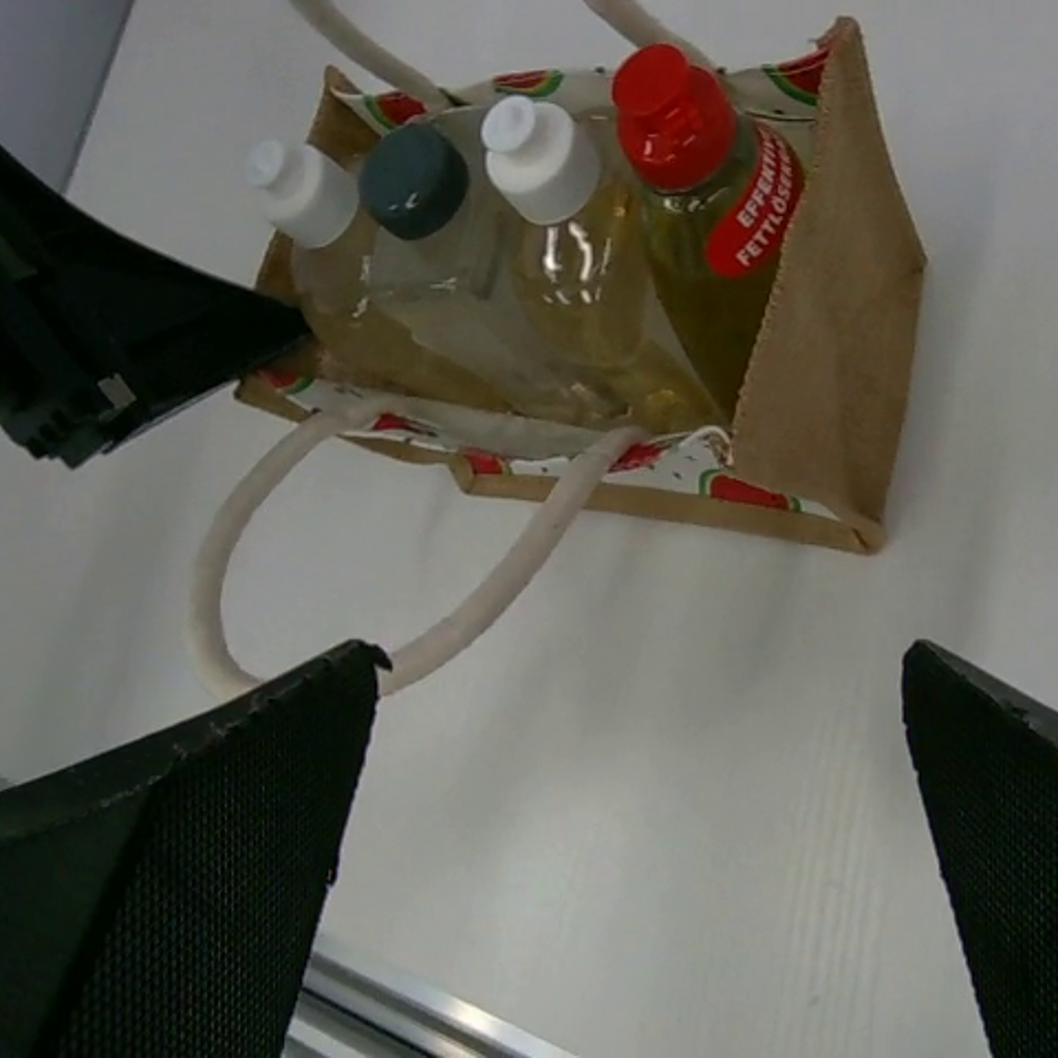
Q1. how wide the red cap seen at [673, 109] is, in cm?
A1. 2.8 centimeters

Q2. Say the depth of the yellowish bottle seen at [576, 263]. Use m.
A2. 0.276 meters

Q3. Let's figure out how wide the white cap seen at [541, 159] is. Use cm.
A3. 3.7 centimeters

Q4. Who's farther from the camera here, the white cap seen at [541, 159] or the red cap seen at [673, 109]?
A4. the white cap

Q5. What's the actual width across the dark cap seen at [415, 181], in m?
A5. 0.034 meters

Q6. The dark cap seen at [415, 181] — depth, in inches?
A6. 10.8 inches

